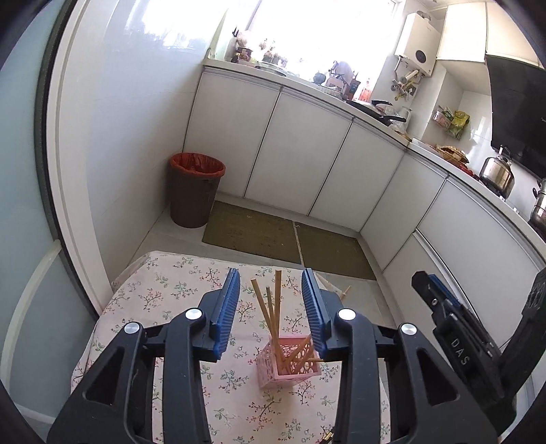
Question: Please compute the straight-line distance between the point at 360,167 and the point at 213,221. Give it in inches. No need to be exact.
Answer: 34 in

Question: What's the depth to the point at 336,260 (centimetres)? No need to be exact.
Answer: 116 cm

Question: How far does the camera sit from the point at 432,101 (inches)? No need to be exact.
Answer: 42 in

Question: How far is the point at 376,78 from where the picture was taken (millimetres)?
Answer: 1236 mm

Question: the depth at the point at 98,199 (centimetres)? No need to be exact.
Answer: 40 cm

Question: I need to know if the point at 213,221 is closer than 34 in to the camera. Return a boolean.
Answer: False

